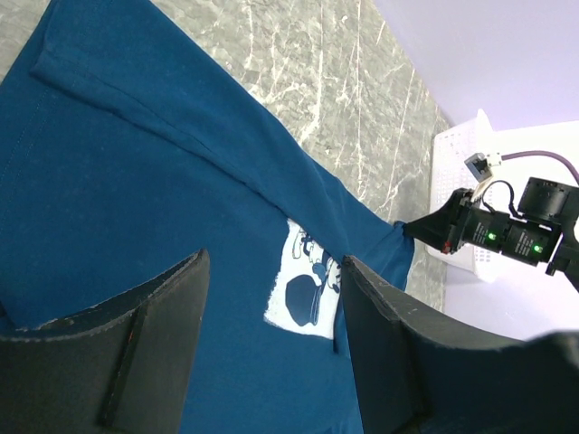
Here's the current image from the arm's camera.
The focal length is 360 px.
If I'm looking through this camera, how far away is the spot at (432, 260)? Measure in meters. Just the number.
0.808
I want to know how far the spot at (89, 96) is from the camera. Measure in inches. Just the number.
8.9
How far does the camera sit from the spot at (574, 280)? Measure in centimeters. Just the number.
45.0
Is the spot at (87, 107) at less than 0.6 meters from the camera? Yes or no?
Yes.
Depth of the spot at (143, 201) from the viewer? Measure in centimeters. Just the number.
25.8
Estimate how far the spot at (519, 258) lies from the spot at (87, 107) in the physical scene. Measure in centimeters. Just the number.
53.8
